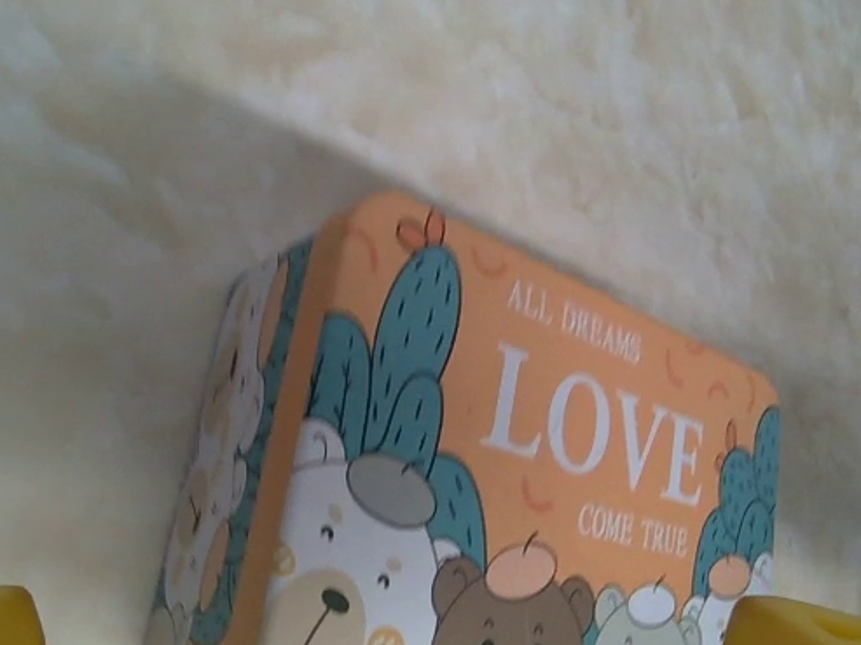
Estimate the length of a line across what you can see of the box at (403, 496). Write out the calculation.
True size ≈ 18.3 cm
Edge pixels: (185, 479), (772, 527)
Apparent size = √((772 - 185)² + (527 - 479)²) = 589 px
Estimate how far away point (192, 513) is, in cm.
17.8
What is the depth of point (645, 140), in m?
0.322
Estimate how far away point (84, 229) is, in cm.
18.5
